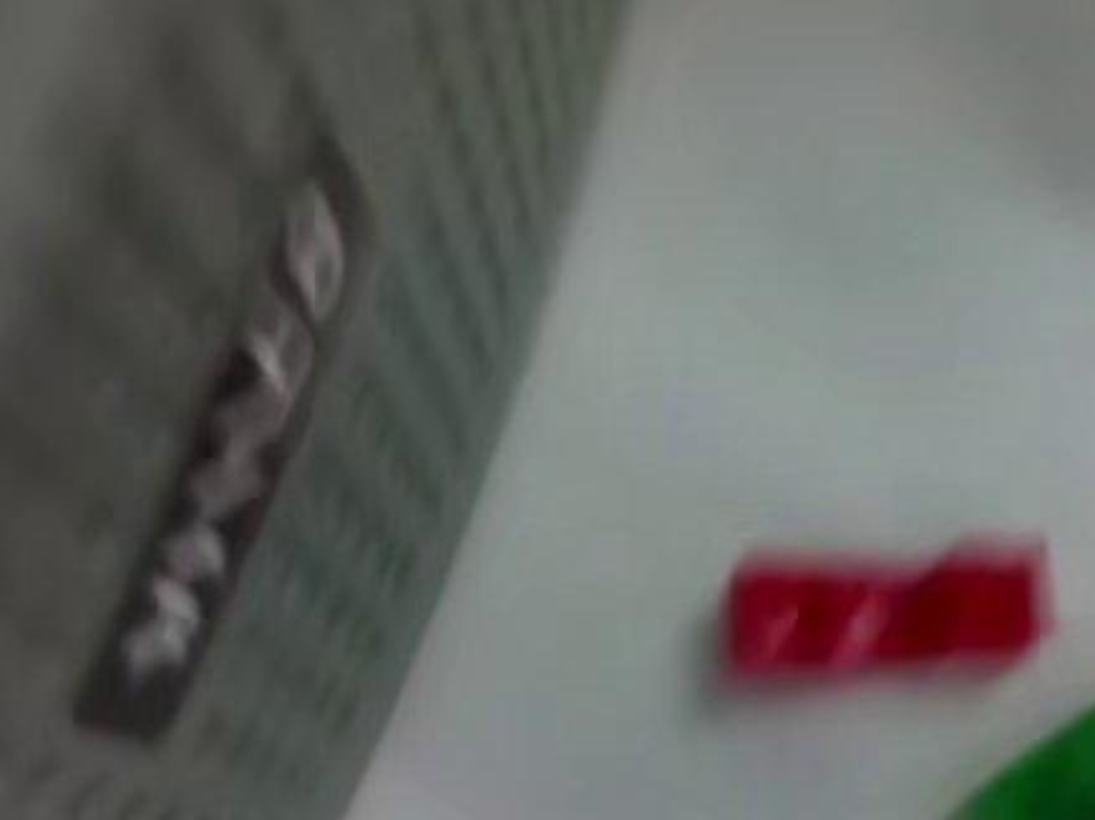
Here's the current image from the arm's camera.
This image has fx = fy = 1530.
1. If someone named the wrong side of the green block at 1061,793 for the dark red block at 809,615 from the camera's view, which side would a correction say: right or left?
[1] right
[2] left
2
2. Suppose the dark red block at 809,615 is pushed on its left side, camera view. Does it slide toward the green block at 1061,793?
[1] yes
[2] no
1
